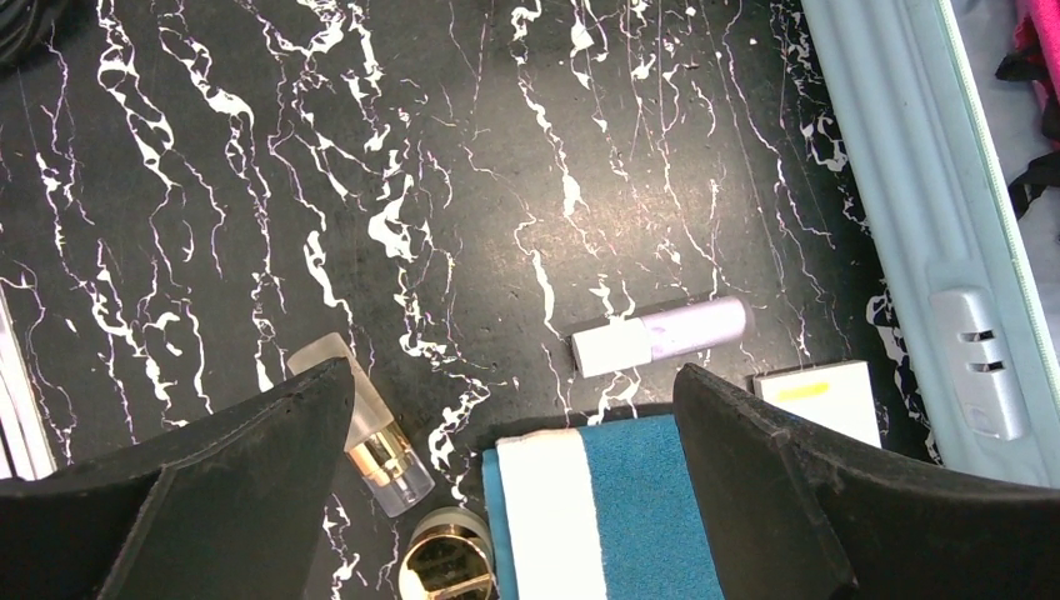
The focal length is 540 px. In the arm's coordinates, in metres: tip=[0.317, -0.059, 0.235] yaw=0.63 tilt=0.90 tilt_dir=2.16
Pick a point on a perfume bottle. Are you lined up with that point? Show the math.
Perfume bottle: pixel (380, 453)
Going straight down, the gripper lands at: (497, 338)
Offset right in the image: about -0.071 m
Offset up in the image: about -0.069 m
Image right, in the arm's axes = (cos(yaw), sin(yaw)) = (cos(0.63), sin(0.63)) = (0.808, 0.589)
Image up, in the arm's axes = (-sin(yaw), cos(yaw)) = (-0.589, 0.808)
Move = offset right * image right + offset up * image up = -0.071 * (0.808, 0.589) + (-0.069) * (-0.589, 0.808) = (-0.017, -0.098) m
New position = tip + move = (0.317, -0.059) + (-0.017, -0.098) = (0.300, -0.157) m
Distance to move = sqrt((-0.017)^2 + (-0.098)^2) = 0.099 m
Lined up (within 0.02 m)? 0.099 >= 0.02, so no
